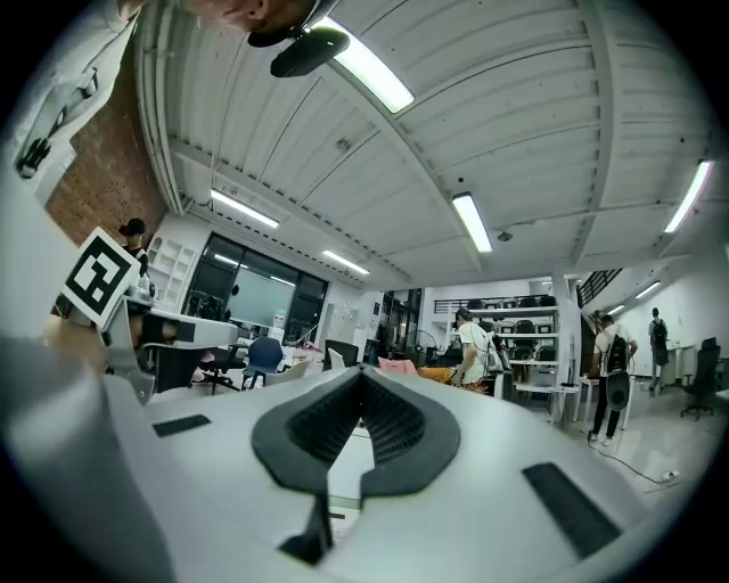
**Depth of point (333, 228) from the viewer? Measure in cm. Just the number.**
292.5

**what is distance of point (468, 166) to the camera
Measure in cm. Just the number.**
139.0

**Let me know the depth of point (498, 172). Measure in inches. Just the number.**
51.9

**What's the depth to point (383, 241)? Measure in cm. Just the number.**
310.2

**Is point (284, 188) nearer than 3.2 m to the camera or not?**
Yes

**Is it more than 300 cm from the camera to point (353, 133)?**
No

